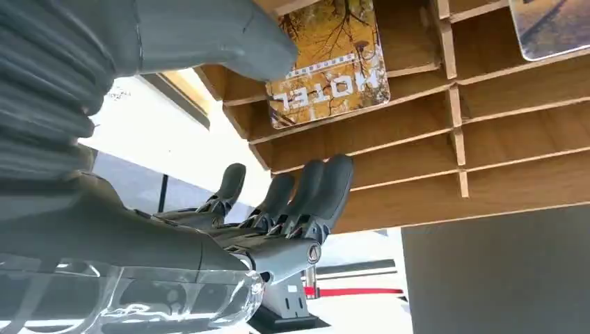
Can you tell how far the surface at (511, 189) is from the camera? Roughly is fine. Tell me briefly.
Somewhere near 169mm.
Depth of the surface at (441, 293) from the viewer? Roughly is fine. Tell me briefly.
Its depth is about 241mm.
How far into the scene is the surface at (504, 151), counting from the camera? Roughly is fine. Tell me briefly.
About 153mm from the camera.
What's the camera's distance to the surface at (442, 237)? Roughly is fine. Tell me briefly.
Looks like 263mm.
